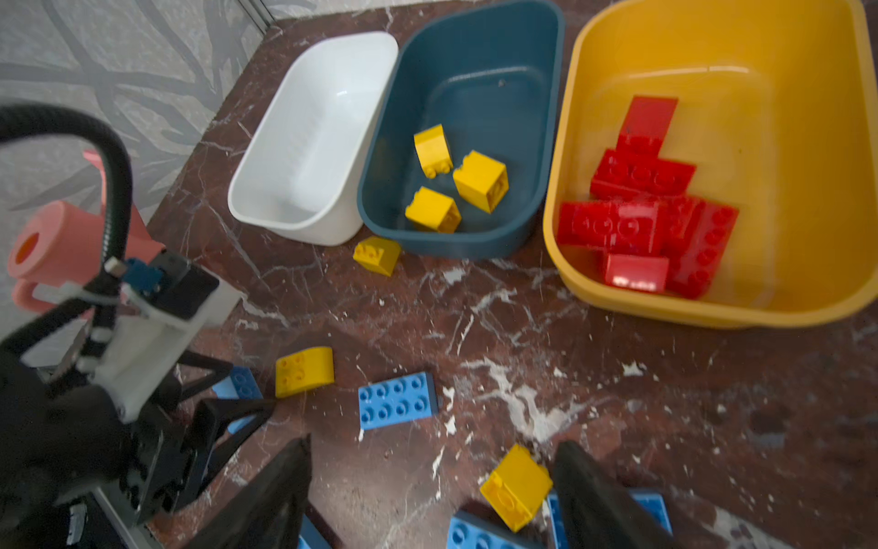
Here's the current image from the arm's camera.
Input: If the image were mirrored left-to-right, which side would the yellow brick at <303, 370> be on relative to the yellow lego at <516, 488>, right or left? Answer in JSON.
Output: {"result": "right"}
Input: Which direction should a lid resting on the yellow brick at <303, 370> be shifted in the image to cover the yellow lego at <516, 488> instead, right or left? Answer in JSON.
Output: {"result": "right"}
